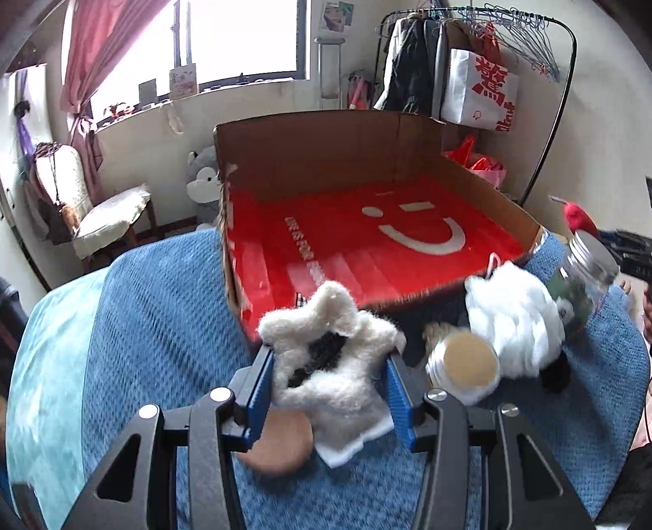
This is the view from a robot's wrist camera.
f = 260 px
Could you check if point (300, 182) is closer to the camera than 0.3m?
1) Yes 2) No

2) No

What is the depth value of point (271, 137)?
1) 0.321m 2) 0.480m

1) 0.321m

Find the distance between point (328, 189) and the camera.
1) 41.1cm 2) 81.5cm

1) 41.1cm

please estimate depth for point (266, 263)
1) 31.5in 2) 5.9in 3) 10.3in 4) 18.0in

3) 10.3in

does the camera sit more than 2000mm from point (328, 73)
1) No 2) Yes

1) No

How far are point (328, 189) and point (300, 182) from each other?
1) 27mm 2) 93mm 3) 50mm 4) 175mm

3) 50mm

